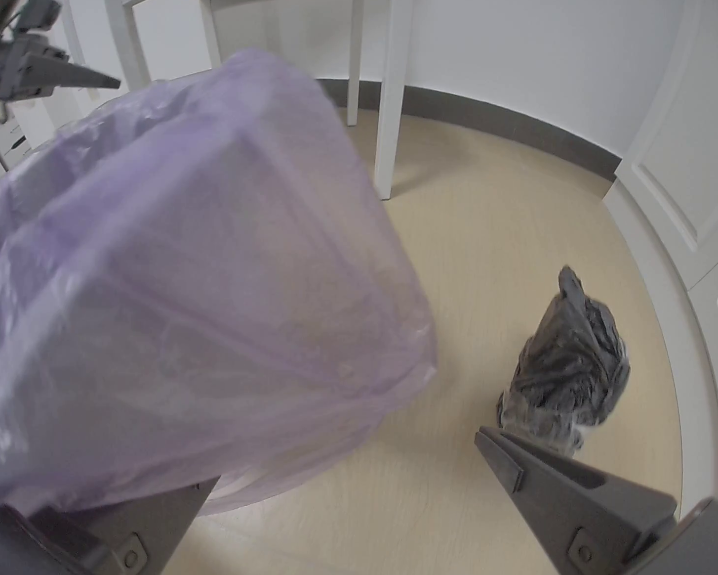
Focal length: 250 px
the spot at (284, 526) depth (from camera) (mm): 165
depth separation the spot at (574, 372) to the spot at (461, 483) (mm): 59
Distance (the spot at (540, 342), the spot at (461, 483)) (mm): 158
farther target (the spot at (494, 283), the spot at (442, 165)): spot at (442, 165)
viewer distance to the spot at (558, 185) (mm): 545
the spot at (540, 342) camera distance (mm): 143
